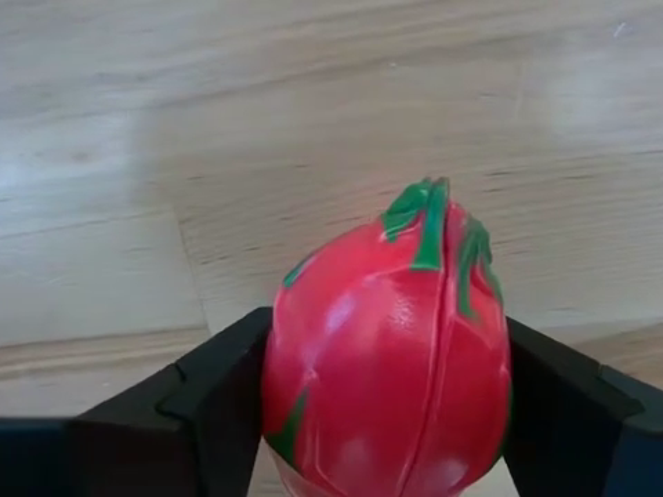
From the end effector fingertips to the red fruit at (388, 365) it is 4 cm.
